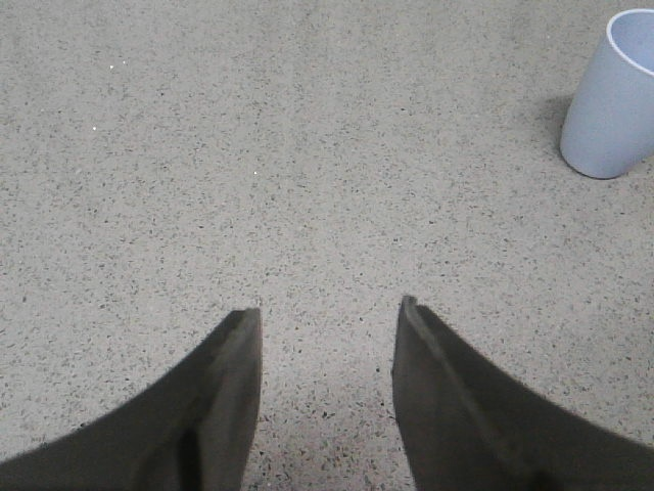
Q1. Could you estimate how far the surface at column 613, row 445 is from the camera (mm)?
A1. 65 mm.

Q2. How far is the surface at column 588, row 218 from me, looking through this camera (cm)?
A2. 37.3 cm.

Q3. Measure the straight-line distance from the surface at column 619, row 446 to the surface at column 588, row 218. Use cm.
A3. 34.6 cm.

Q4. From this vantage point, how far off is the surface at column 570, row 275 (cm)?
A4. 34.4 cm.

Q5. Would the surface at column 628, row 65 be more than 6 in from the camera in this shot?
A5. Yes.

